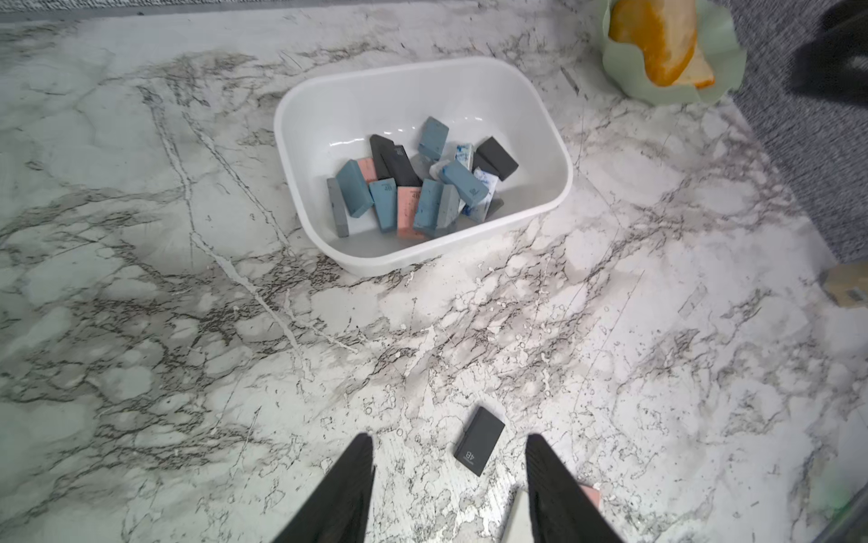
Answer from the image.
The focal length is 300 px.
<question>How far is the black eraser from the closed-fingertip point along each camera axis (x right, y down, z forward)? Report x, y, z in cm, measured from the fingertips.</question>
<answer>(3.0, 7.6, 15.5)</answer>
